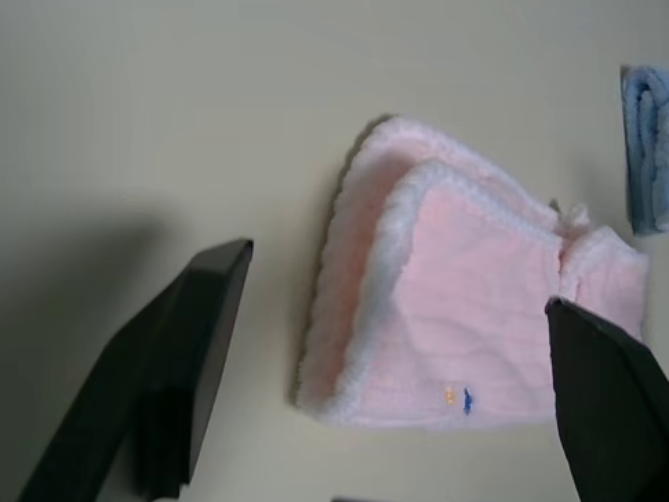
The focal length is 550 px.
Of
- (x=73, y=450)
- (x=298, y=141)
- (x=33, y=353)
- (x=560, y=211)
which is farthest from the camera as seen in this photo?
(x=560, y=211)

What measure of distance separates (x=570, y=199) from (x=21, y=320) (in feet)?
0.99

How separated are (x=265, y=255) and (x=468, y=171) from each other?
11.2cm

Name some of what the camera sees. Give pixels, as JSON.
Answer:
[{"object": "towel", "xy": [468, 320]}]

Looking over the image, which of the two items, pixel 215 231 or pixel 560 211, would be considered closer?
pixel 215 231

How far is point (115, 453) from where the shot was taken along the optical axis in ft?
0.22

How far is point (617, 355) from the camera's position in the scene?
95 millimetres

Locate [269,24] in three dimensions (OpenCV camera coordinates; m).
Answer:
(-0.021, -0.076, 0.183)

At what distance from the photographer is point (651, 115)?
0.47 m

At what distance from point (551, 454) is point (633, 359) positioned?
205 millimetres

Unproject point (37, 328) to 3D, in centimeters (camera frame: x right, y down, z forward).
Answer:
(-7.0, 1.8, 13.3)

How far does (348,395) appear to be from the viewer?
16.6 cm

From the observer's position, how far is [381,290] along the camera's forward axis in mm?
171

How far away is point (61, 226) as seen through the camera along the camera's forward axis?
0.453 ft

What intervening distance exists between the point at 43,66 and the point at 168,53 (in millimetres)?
34

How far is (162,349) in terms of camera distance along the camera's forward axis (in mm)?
81

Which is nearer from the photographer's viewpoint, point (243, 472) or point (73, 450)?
point (73, 450)

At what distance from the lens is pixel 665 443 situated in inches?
3.05
